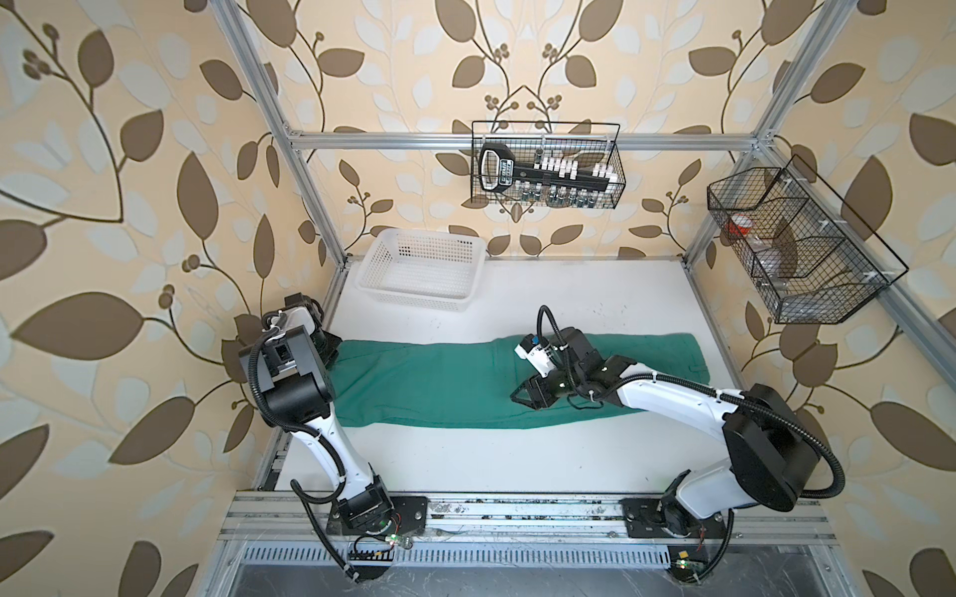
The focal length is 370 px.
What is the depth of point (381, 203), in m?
1.10
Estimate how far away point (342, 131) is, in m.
0.94
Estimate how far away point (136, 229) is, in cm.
56.6
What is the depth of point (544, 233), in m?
1.19
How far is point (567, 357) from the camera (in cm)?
69.3
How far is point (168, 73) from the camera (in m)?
0.62
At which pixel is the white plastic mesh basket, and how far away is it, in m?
(439, 271), 1.192 m
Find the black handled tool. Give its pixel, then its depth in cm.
(499, 172), 87.0 cm
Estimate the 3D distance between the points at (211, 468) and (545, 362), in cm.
69.4
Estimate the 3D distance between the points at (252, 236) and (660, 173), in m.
1.06
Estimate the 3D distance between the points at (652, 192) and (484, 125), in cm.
52.9
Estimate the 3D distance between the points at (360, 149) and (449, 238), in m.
0.36
